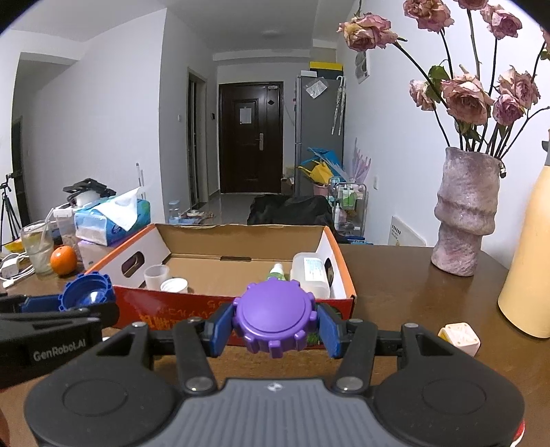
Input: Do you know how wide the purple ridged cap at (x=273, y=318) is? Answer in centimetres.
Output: 5
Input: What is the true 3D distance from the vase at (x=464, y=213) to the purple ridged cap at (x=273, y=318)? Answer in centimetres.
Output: 43
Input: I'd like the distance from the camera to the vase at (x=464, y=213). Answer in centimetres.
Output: 37
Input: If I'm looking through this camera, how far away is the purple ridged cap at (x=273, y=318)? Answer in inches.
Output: 5
